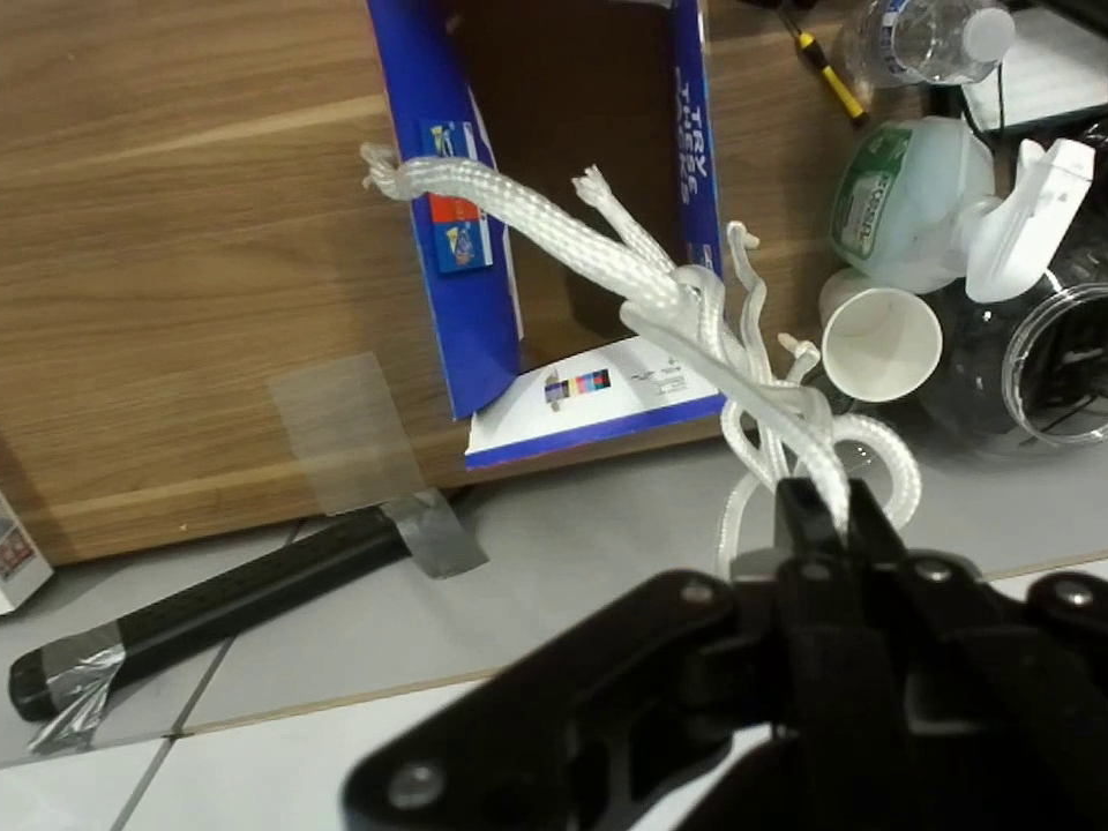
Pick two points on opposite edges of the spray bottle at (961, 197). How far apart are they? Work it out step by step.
Real span ≈ 10.6 cm
Endpoints: (946, 285), (972, 136)
Apparent span = √((972 - 946)² + (285 - 136)²) = 151 px
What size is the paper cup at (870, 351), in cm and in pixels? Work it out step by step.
Real span ≈ 8.8 cm
Endpoints: (853, 398), (894, 289)
Apparent span = √((894 - 853)² + (398 - 289)²) = 116 px
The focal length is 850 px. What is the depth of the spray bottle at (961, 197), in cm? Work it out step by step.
Distance = focal length × real span / apparent span = 850 × 10.6 / 151 = 59.7 cm
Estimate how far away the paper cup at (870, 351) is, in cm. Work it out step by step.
Distance = focal length × real span / apparent span = 850 × 8.8 / 116 = 64.5 cm
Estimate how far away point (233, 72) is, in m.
0.62
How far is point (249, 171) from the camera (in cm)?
64.4
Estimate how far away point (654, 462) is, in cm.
79.8
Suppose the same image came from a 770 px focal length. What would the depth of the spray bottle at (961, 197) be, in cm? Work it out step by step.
Distance = focal length × real span / apparent span = 770 × 10.6 / 151 = 54.1 cm
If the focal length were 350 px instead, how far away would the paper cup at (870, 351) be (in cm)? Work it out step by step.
Distance = focal length × real span / apparent span = 350 × 8.8 / 116 = 26.6 cm
